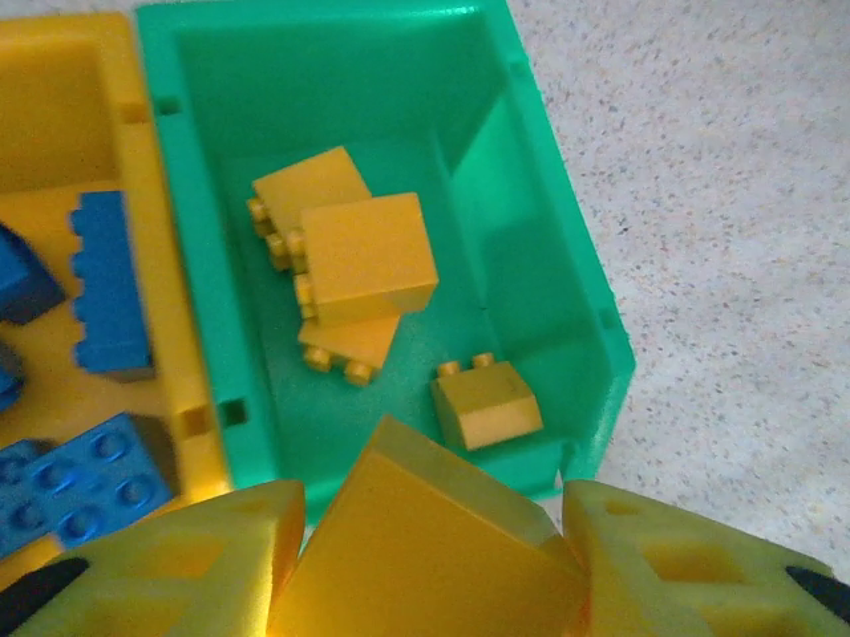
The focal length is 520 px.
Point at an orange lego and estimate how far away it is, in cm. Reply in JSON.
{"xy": [355, 345], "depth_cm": 18.3}
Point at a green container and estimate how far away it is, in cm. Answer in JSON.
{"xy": [420, 85], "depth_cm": 20.4}
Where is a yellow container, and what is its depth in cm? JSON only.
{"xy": [75, 112], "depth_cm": 16.8}
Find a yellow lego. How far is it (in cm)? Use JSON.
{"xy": [426, 550], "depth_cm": 7.5}
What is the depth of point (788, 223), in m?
0.284
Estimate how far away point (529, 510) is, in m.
0.094
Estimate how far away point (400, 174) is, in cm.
23.9
